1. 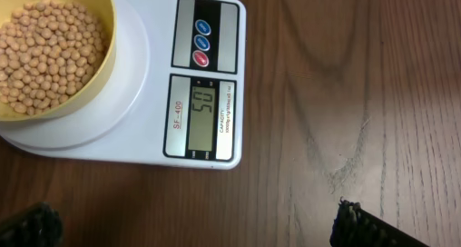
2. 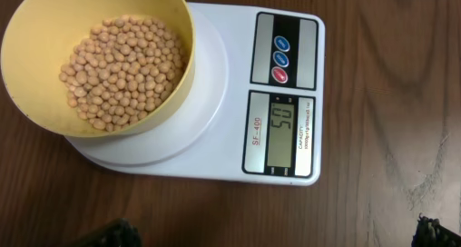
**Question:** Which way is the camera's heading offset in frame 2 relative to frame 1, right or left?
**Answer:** Left

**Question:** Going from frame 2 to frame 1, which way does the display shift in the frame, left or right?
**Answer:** Left

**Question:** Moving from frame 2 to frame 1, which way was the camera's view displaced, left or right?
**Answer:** Right

